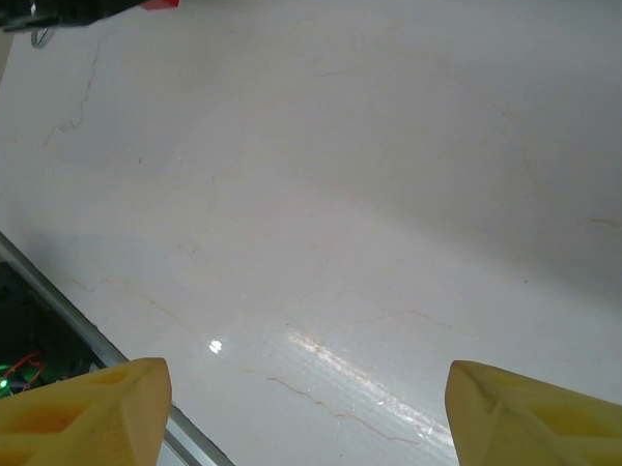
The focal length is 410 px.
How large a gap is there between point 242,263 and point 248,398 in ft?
0.284

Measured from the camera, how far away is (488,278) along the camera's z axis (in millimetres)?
195

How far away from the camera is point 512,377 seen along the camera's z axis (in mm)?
83

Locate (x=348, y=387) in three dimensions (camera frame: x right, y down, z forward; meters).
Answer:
(0.021, 0.086, 0.225)

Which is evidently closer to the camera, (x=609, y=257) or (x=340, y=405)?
(x=609, y=257)

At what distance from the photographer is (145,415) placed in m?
0.081

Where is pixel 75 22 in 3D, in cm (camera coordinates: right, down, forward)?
(-12.1, -10.8, 20.5)

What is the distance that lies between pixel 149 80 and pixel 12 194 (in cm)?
24.3

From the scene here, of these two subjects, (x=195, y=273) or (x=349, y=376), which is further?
(x=195, y=273)

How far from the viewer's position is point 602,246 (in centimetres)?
17.4

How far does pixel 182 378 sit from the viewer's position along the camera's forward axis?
0.950 ft

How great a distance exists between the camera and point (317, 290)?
0.791 ft

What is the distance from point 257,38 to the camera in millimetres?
285

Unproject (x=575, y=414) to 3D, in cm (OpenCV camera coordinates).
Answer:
(4.6, 3.2, 7.2)

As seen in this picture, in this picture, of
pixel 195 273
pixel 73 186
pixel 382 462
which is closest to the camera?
pixel 382 462

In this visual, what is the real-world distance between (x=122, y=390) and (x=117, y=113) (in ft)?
1.144

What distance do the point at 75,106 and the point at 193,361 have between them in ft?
0.957

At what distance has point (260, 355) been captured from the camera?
0.257 meters

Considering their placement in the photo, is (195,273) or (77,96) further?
(77,96)

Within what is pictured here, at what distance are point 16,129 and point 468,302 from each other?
52.0 centimetres

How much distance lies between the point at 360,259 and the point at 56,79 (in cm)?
40.0

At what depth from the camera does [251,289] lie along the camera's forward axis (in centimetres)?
26.6

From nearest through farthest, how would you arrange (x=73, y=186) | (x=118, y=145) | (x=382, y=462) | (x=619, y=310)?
(x=619, y=310), (x=382, y=462), (x=118, y=145), (x=73, y=186)
